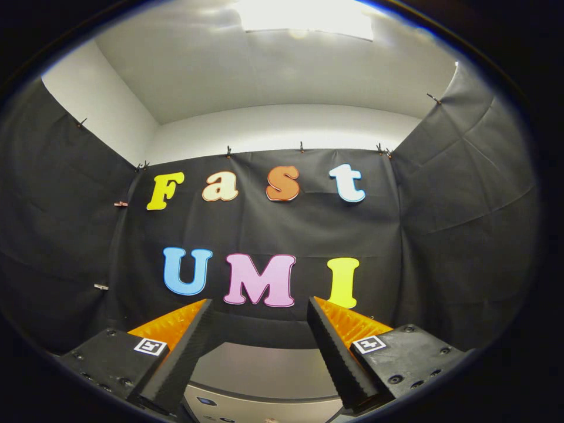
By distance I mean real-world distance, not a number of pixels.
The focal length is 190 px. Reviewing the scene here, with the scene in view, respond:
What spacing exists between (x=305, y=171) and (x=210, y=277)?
784mm

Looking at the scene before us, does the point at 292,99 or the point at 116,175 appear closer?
the point at 116,175

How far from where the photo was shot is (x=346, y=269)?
773 millimetres

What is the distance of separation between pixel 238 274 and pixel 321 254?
1.240 feet

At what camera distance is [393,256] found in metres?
0.776

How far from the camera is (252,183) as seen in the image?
40.04 inches

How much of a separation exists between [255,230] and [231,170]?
1.500 feet

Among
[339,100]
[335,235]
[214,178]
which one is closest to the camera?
[335,235]

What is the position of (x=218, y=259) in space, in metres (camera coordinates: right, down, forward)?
(-0.291, 0.256, 0.826)

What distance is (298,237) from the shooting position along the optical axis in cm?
85.6

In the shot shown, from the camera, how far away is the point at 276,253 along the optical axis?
0.827 metres

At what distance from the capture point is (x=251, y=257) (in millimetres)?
826

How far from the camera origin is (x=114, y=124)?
1.363 metres

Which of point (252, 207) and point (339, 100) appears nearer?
point (252, 207)

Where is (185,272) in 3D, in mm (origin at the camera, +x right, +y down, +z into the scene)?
(-461, 340, 801)

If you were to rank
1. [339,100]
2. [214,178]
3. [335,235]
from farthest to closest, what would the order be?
1. [339,100]
2. [214,178]
3. [335,235]

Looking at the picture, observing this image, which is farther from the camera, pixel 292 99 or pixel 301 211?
pixel 292 99

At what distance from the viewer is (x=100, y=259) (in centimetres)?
81.3

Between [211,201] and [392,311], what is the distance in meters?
1.114

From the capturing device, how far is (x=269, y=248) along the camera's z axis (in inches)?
33.13

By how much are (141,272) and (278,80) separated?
2356 millimetres

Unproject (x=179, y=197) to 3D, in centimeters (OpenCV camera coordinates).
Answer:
(-60.4, -10.0, 102.7)

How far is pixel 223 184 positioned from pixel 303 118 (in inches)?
53.13
